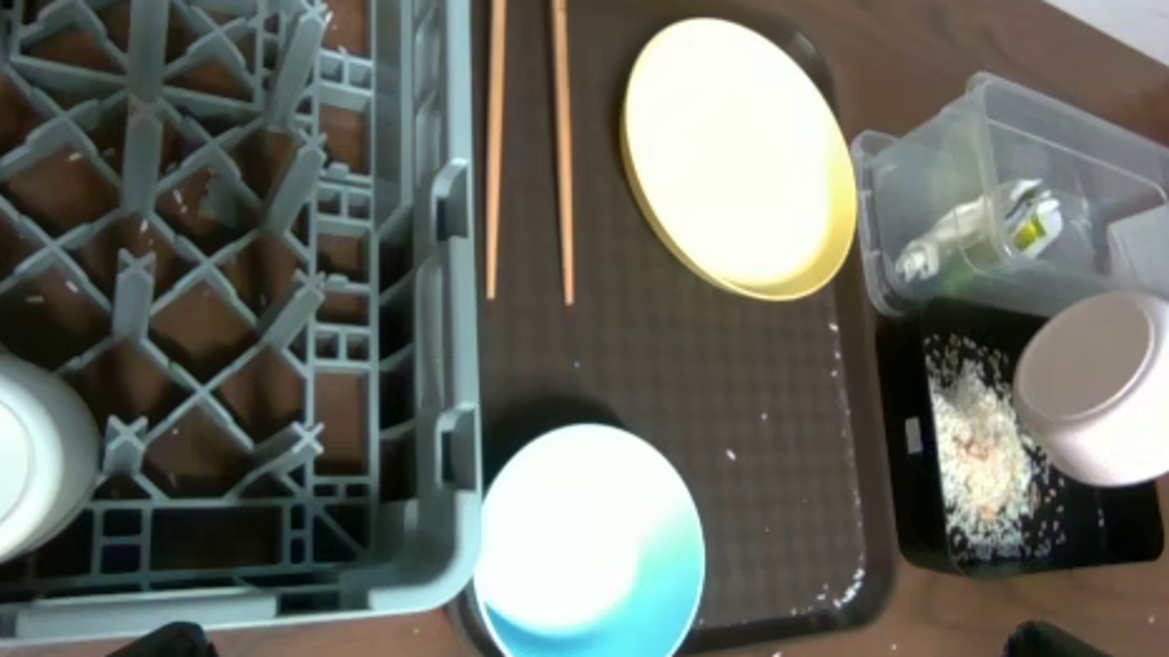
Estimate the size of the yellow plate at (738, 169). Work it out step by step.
Actual size ~ 18.2 cm
Opposite edges: (670, 29), (803, 293)
Size in pixels = sqrt((803 - 670)**2 + (293 - 29)**2) = 296 px
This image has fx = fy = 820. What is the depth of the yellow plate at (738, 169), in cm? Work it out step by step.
Distance = focal length * actual size / size in pixels = 820 * 18.2 / 296 = 50.4 cm
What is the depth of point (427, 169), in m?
0.329
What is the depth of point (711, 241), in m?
0.496
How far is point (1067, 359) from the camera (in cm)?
47.8
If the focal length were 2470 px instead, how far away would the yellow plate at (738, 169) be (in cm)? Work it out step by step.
Distance = focal length * actual size / size in pixels = 2470 * 18.2 / 296 = 151.9 cm
